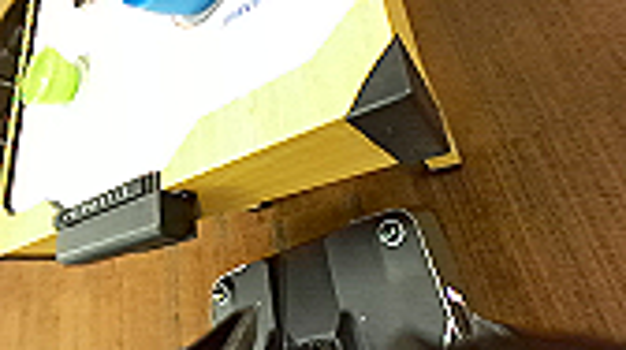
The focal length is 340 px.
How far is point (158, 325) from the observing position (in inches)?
58.43

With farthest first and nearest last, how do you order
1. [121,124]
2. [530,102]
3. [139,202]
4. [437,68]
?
1. [437,68]
2. [530,102]
3. [121,124]
4. [139,202]

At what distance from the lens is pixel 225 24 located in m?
0.39

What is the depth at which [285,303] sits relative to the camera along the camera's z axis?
869 millimetres

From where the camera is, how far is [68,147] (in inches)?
22.10

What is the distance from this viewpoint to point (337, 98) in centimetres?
26.9

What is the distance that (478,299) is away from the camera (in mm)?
855

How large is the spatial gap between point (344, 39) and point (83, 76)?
526 mm

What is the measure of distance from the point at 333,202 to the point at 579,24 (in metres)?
0.82

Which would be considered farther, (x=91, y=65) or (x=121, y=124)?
(x=91, y=65)

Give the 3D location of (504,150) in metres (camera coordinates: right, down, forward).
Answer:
(0.501, -0.063, 0.876)

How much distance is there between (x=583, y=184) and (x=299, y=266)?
703mm

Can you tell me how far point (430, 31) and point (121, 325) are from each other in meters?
1.85

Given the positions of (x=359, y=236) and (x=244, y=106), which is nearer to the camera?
(x=244, y=106)

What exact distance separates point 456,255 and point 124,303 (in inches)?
62.03

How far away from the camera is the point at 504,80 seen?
914 mm

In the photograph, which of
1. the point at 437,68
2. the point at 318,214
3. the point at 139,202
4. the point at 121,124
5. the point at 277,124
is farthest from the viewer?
the point at 318,214

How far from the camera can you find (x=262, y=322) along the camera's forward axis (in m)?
0.84

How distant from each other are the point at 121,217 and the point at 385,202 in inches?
30.84

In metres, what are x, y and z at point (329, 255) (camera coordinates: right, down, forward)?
(0.041, 0.189, 0.792)

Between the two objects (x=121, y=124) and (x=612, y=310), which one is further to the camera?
(x=612, y=310)

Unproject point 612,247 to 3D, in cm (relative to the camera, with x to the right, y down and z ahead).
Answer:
(65.8, 16.0, 73.5)

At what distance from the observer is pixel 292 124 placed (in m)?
0.29
